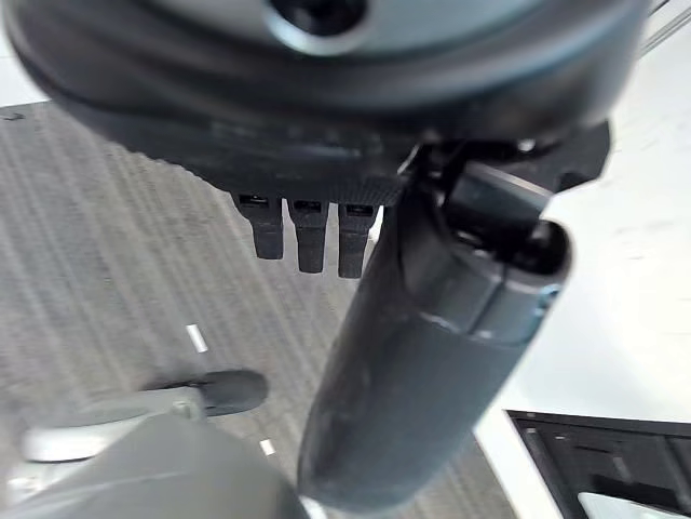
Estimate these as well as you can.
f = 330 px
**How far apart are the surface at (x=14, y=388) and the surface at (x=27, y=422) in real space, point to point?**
Around 2.0 inches

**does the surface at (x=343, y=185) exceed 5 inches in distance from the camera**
No

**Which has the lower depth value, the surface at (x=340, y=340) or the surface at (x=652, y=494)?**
The surface at (x=340, y=340)

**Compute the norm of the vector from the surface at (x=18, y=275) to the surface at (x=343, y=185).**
Around 26.0 inches

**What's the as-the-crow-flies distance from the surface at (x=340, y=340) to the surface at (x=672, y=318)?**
Around 18.8 inches

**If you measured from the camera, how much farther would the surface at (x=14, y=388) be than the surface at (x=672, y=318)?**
Around 2.9 inches

